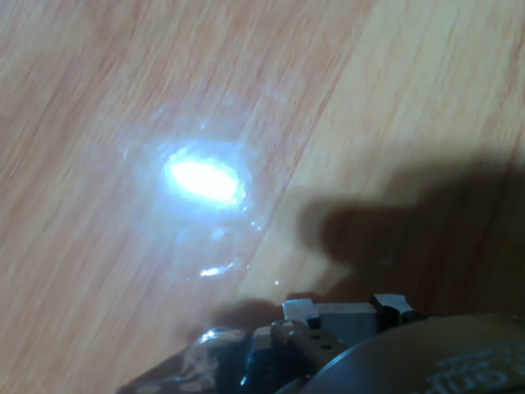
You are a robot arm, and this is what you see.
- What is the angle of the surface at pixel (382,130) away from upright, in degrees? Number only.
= 90
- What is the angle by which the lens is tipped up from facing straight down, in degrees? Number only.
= 1
